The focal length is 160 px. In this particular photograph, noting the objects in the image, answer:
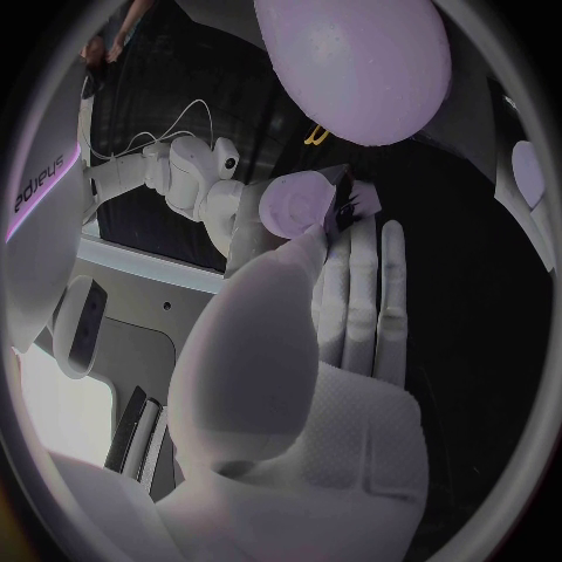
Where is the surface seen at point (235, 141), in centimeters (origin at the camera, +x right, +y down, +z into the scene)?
(-30.8, -73.7, 85.2)

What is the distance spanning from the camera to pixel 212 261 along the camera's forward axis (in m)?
1.556

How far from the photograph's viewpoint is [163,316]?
1.178 meters

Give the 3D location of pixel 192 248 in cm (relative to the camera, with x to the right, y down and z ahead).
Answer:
(-90.1, -26.7, 141.5)

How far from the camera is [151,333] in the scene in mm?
1054

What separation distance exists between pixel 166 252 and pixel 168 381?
3.265 feet

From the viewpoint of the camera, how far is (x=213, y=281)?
1.548m

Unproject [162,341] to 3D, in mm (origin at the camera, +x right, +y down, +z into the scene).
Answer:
(-1028, 401, 1079)

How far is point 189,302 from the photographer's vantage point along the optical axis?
53.60 inches

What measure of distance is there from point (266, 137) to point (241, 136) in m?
0.162

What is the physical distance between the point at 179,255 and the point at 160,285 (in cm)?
31.3

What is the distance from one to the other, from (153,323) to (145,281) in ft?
1.245

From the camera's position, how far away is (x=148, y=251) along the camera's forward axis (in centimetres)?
122.9

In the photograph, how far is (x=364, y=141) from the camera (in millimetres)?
99

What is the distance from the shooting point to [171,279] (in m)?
1.368

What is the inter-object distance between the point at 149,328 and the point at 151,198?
87.0cm

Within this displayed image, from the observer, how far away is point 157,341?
3.467 feet

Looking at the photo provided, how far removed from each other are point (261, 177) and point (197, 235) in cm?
74.3
